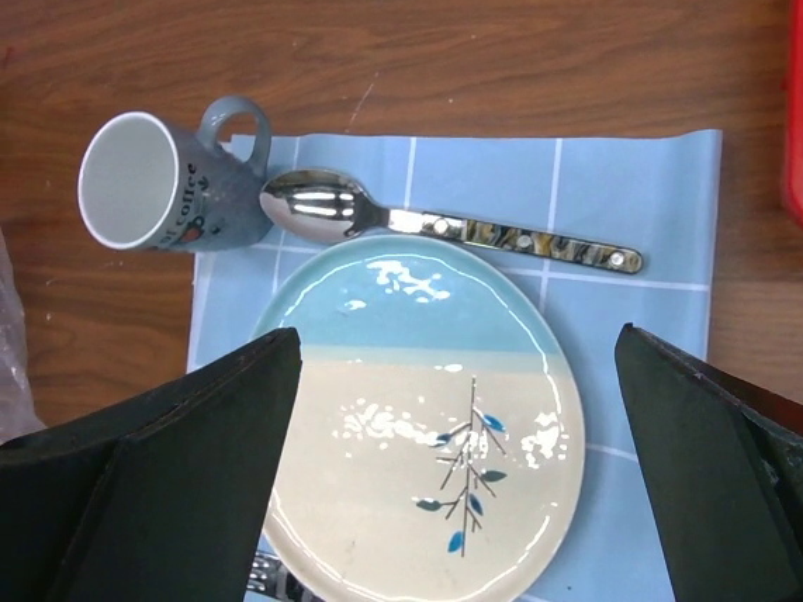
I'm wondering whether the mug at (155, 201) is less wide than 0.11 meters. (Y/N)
Y
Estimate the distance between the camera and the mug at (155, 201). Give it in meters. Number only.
0.294
